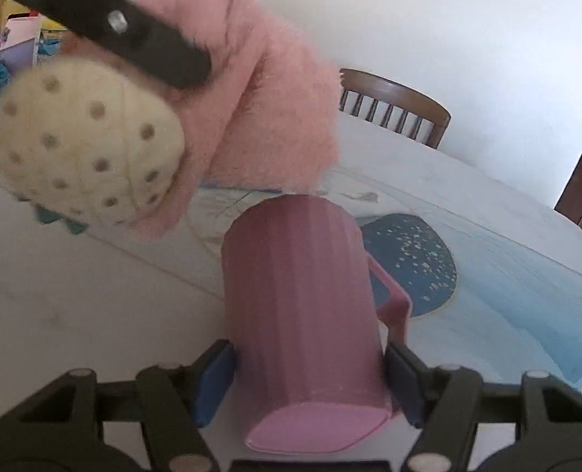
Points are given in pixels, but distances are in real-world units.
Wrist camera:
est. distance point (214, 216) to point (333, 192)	0.131m
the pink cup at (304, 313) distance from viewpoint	0.124m
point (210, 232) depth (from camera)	0.257m
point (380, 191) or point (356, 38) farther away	point (356, 38)
